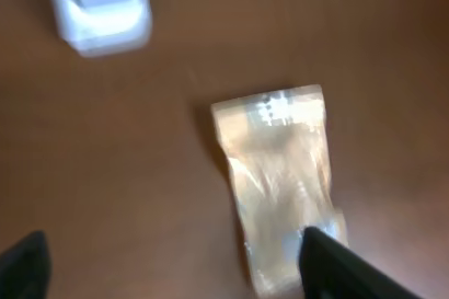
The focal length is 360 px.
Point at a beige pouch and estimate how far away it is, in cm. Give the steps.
Location: (269, 123)
Edges: (236, 201), (328, 181)
Apparent size = √((328 − 236)² + (201 − 181)²) = 94 px
Actual size ≈ 11.2 cm
Distance from the camera = focal length × actual size ÷ apparent size = 360 × 11.2 ÷ 94 = 42.9 cm
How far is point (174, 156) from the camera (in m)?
0.405
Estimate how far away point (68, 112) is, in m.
0.379
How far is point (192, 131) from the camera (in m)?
0.414
